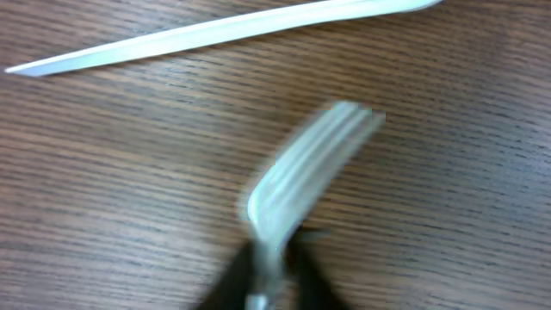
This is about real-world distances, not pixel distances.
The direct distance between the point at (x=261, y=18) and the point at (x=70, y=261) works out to 108 millimeters.
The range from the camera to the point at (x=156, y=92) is 87 millimeters.
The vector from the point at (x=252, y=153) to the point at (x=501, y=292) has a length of 105 millimeters.
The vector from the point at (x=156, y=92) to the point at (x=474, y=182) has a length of 108 millimeters.
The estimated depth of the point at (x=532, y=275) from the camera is 101 millimeters.
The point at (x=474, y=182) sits 93 millimeters from the camera.
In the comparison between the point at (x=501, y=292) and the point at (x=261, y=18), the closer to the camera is the point at (x=261, y=18).
